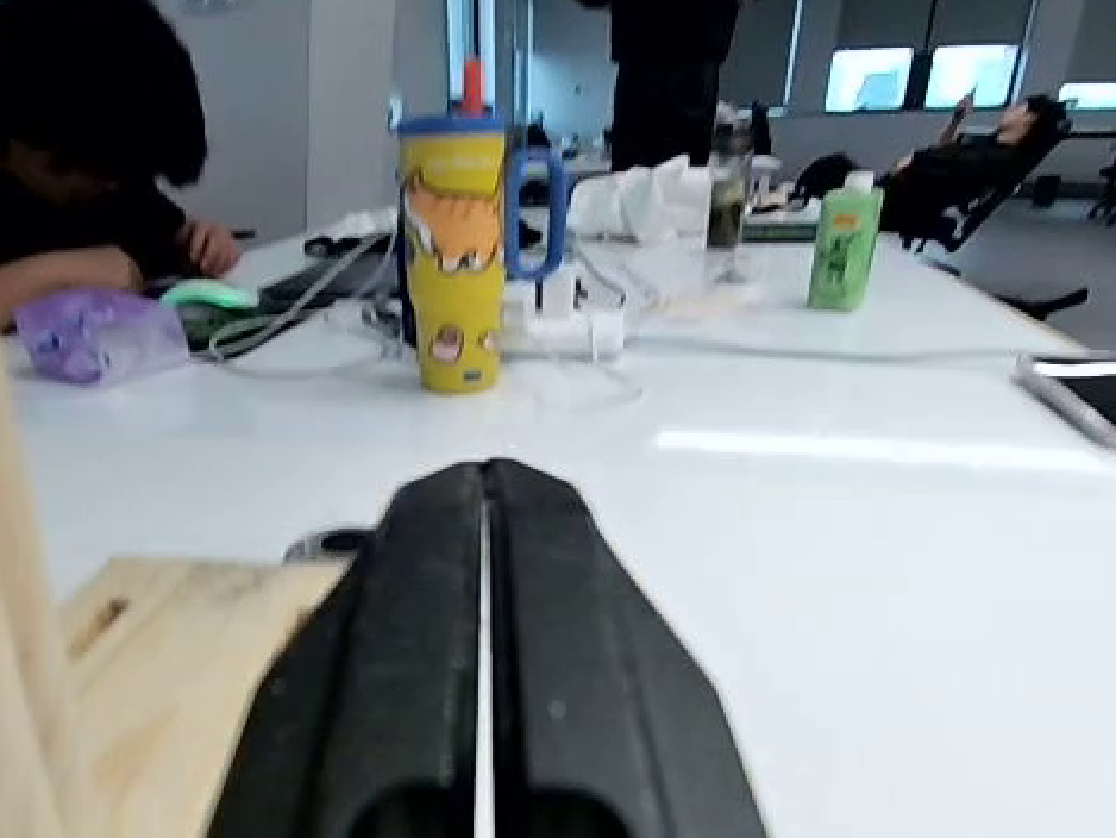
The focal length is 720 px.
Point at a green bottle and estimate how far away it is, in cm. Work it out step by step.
Position in the image: (850, 210)
Opposite edges: (836, 307), (857, 173)
Size in the image = √((857 − 836)² + (307 − 173)²) = 136 px
Physical size ≈ 14.0 cm
Depth = focal length × physical size ÷ size in the image = 720 × 14.0 ÷ 136 = 74.1 cm
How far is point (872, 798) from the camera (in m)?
0.227
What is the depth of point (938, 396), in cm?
56.7
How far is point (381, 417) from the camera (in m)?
0.566
